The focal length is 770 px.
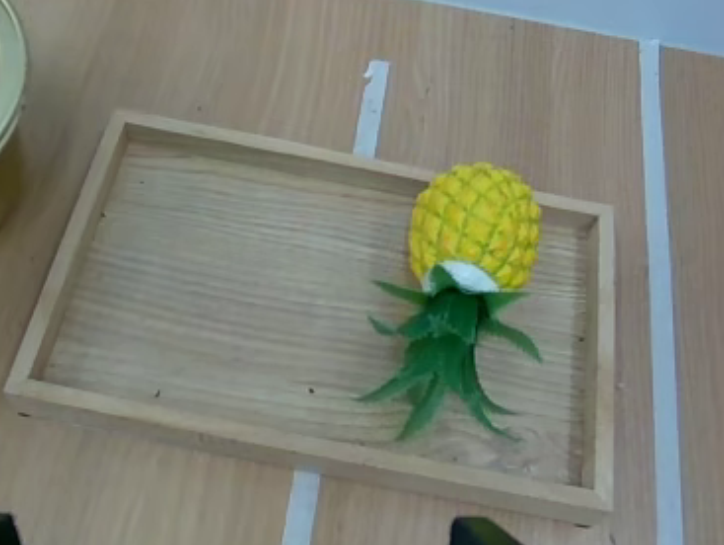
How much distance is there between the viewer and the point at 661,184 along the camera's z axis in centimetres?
44.1

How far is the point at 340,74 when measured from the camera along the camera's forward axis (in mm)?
455

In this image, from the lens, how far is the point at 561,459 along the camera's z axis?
34.2 centimetres

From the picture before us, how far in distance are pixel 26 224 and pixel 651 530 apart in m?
0.33

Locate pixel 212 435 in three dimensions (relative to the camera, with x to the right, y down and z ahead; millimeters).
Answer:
(-63, 68, 314)

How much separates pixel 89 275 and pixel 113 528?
120 millimetres

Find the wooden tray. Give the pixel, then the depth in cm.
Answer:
(200, 287), 36.3 cm

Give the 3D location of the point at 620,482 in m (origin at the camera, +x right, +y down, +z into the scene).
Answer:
(0.118, 0.097, 0.348)

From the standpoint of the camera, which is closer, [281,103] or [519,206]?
[519,206]

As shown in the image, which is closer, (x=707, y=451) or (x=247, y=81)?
(x=707, y=451)

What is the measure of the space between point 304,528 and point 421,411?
0.232 ft

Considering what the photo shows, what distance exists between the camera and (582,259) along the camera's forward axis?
39.9 centimetres

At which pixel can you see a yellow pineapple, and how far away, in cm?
(476, 224), 33.2 cm

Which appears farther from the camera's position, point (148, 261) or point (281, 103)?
point (281, 103)

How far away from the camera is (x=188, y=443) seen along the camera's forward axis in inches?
12.80

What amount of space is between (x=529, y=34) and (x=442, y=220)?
0.676 feet

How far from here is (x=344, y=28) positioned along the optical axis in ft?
1.55

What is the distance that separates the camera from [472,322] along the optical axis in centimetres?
31.6

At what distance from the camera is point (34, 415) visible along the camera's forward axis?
1.077 ft
